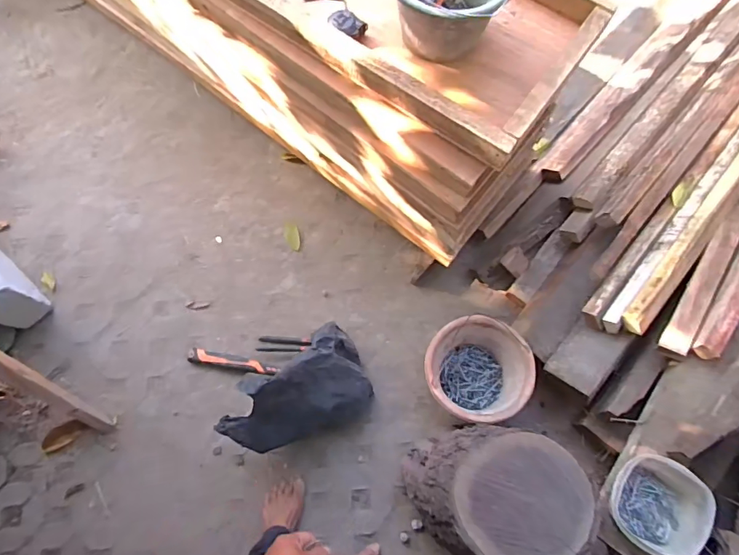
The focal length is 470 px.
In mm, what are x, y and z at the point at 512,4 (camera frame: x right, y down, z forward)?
(295, -562, 995)

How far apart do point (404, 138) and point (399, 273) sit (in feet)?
1.68

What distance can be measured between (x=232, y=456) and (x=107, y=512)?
32.3cm

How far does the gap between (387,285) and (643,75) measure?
3.187ft

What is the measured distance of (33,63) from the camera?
156.3 centimetres

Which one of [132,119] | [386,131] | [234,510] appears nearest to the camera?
[386,131]

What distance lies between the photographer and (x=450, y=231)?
1089 millimetres

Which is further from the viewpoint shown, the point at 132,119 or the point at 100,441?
the point at 132,119

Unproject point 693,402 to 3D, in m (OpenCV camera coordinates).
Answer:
(0.693, 0.269, 1.006)

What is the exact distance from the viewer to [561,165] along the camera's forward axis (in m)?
1.35

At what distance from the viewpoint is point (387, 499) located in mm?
1191

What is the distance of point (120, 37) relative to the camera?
161.8cm

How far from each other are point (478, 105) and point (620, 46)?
96.4 cm

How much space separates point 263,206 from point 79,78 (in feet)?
2.59

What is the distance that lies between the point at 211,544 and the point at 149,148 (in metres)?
1.14

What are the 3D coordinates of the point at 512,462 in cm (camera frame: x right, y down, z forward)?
(26.9, 35.0, 88.5)

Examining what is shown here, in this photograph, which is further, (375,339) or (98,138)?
(98,138)

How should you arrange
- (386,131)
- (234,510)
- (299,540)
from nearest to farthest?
(299,540) → (386,131) → (234,510)

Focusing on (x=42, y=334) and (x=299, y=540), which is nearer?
(x=299, y=540)

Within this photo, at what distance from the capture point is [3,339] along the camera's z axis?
125.6cm

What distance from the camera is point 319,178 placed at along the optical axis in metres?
1.44

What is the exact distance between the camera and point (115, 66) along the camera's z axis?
1593 mm

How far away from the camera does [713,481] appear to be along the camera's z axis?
1.11 metres
